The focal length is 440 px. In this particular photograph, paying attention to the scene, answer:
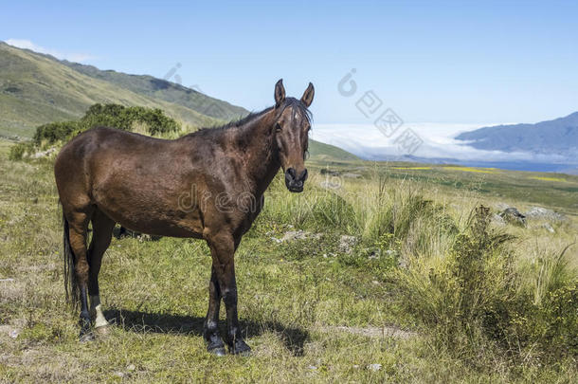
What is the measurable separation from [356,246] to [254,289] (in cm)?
314

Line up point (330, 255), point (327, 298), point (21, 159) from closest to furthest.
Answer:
point (327, 298) < point (330, 255) < point (21, 159)

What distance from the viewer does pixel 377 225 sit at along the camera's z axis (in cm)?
1045

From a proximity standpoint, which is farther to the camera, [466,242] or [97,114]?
[97,114]

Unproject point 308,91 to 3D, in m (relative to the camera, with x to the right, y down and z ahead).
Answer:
(0.22, -1.16, 5.05)

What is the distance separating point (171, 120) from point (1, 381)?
1895 centimetres

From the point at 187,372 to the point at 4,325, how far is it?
2631mm

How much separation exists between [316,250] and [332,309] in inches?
128

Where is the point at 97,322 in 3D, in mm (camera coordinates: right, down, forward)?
(-2481, 1691, 5660)

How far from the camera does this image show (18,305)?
603 cm

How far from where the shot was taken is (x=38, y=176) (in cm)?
1966

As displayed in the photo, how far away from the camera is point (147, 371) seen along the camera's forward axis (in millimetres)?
4645

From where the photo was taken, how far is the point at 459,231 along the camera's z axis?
9.45 m

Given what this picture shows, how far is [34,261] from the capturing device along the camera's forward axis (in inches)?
325

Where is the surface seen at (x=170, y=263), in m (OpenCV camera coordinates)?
(-2.41, 1.44, 8.88)

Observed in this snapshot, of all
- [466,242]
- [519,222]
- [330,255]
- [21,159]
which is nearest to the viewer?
[466,242]

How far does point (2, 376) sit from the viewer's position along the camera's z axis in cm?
420

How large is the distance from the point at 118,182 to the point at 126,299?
2.35 m

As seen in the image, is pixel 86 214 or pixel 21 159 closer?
pixel 86 214

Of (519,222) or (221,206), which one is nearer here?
(221,206)

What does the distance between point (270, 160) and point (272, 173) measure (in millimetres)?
178

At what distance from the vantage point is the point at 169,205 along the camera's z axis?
5.21 metres

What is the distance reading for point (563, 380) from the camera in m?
4.70
